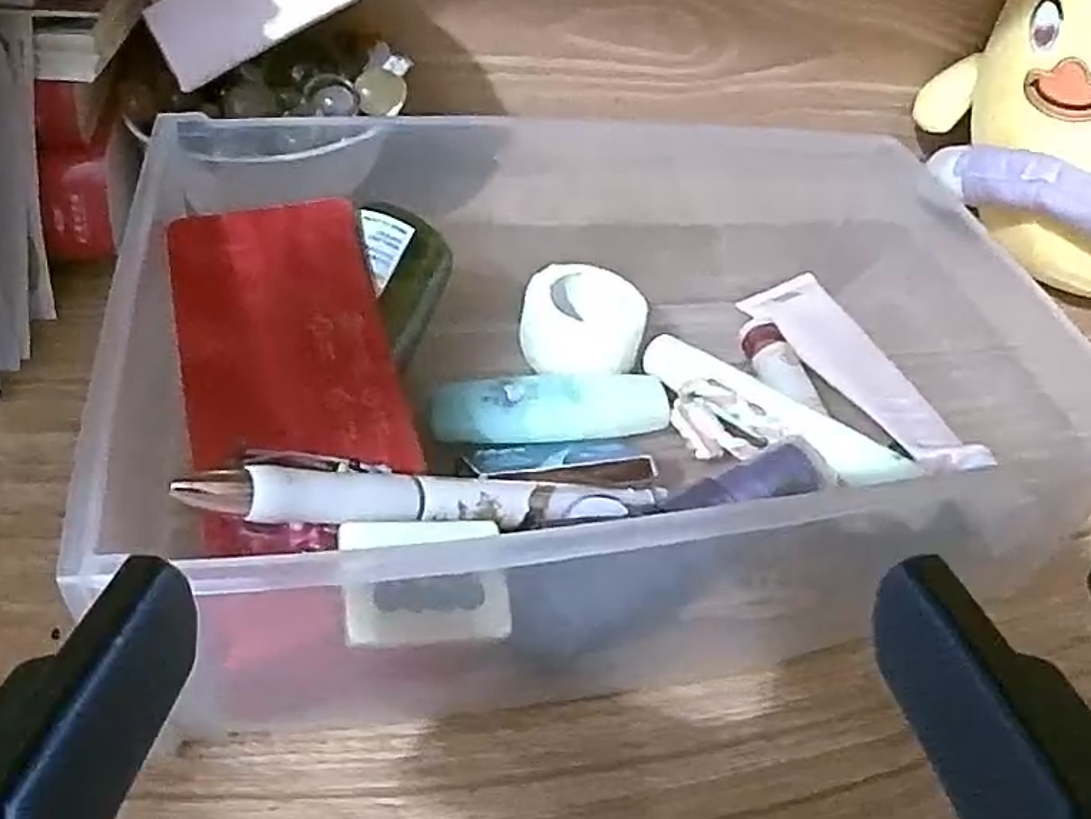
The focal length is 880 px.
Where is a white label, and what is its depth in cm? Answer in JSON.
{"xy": [389, 240], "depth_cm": 24.5}
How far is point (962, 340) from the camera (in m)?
0.271
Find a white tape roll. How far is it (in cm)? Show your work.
Pixel: (579, 317)
Edges: (521, 319), (647, 319)
Apparent size = 647 − 521 = 126 px
True size ≈ 4.0 cm
Depth = focal length × true size / apparent size = 880 × 4.0 / 126 = 27.9 cm
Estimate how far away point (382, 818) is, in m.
0.172
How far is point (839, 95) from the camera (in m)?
0.434
